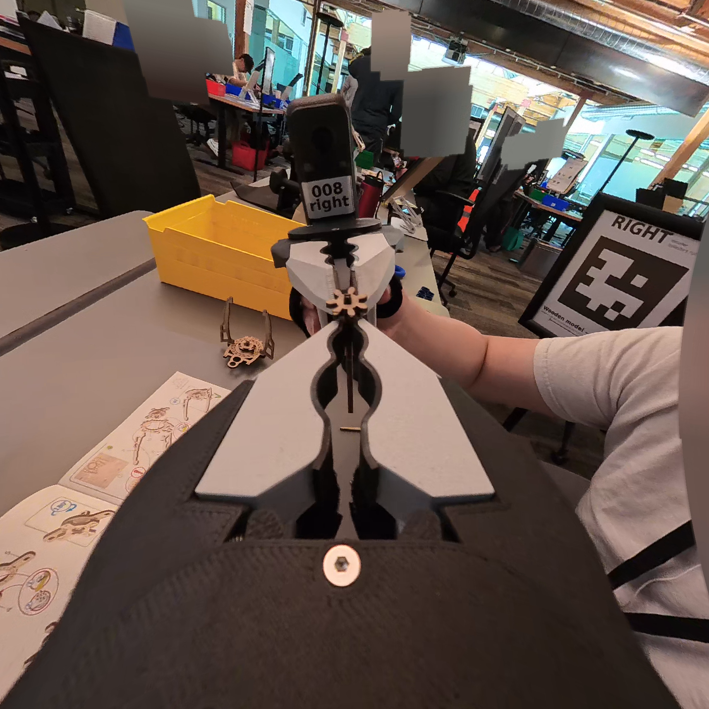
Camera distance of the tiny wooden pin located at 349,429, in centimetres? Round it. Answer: Around 39 centimetres.
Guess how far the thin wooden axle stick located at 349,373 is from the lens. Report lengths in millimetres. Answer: That's 155 millimetres.
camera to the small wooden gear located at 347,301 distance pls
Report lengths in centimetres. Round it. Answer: Around 13 centimetres.
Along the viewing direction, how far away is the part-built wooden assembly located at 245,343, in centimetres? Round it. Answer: Around 43 centimetres.
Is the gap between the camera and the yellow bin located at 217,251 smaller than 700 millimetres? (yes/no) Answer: Yes.
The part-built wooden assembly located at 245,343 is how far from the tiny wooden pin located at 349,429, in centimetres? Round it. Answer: 18 centimetres
